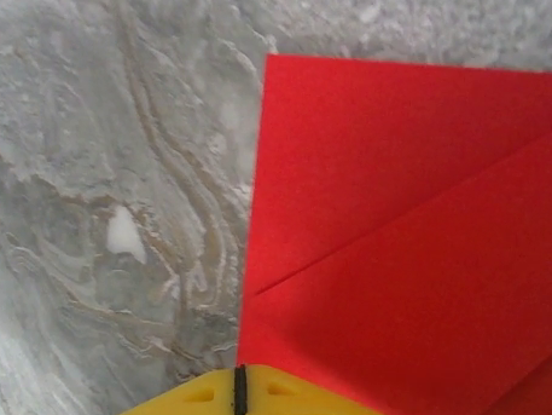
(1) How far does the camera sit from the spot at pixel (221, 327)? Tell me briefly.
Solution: Roughly 0.129 metres.
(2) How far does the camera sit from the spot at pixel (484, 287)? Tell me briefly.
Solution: Roughly 0.079 metres.
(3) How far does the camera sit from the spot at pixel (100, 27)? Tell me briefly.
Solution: Roughly 0.147 metres.
